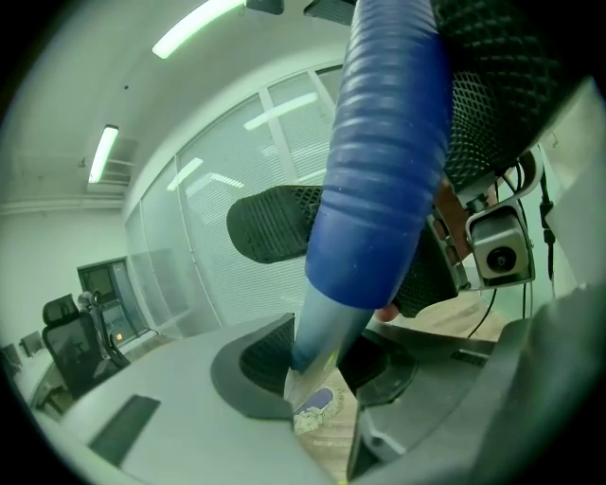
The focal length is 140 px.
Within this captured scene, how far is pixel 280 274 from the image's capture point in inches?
42.59

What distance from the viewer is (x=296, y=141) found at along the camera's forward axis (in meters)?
0.930

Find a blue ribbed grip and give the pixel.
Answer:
[383, 160]

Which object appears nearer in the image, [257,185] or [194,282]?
[257,185]

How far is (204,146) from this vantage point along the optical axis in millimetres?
1103

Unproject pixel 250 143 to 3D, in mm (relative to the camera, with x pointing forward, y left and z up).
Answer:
(1002, 469, 819)

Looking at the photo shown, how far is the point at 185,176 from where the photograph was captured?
3.915 ft

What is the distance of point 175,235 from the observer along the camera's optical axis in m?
1.313

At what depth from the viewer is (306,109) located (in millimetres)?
878

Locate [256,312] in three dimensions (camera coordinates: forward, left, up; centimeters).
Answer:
(118.9, 46.5, -64.3)

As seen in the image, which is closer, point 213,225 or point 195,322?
point 213,225

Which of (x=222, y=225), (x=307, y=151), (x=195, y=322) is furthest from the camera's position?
(x=195, y=322)

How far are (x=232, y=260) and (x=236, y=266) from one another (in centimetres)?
6.7

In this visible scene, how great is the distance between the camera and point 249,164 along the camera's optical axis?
102.6cm

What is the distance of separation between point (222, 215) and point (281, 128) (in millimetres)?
872

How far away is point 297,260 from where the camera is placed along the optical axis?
40.84 inches

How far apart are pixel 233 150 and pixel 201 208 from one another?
63.2cm

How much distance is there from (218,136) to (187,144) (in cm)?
49.1
